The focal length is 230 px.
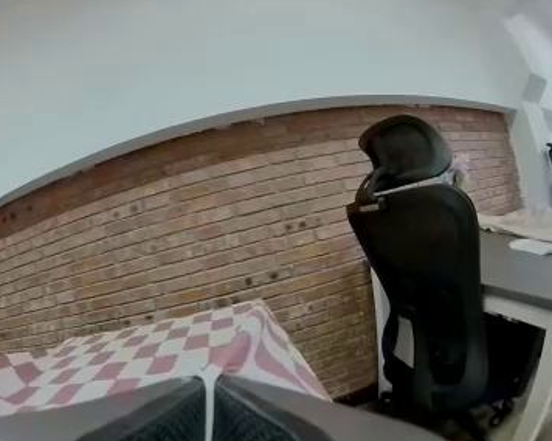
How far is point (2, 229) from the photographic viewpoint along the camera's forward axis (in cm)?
67.1

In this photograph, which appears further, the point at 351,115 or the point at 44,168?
the point at 351,115

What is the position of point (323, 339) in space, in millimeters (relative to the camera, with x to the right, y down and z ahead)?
(238, 530, 1011)

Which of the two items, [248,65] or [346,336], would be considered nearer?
[248,65]

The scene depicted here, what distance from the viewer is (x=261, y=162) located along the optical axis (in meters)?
1.003

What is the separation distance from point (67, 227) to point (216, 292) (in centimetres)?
74.4

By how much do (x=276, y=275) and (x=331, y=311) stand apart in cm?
30.8

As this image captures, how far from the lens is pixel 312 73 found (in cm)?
95.3

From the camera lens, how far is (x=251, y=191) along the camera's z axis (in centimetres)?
98.3

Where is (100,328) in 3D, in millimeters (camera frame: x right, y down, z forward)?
(-766, 468, 767)

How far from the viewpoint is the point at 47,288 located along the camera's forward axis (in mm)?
716

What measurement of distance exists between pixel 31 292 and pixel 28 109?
34.69 inches

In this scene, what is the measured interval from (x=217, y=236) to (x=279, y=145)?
0.475 metres

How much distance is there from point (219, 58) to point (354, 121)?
66.1 centimetres

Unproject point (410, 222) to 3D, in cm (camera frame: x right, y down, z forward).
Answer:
(33.5, -0.2, 58.3)

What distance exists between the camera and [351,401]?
1.033m

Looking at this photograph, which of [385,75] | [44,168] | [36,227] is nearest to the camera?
[44,168]

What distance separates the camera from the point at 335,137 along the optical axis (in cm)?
109.8

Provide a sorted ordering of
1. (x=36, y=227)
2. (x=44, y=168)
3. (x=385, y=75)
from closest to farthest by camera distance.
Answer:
(x=44, y=168) → (x=36, y=227) → (x=385, y=75)

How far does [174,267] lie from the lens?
879 millimetres

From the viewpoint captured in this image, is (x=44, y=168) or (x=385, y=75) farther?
(x=385, y=75)

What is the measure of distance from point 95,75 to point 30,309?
115.3 centimetres

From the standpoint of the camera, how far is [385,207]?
0.637 m
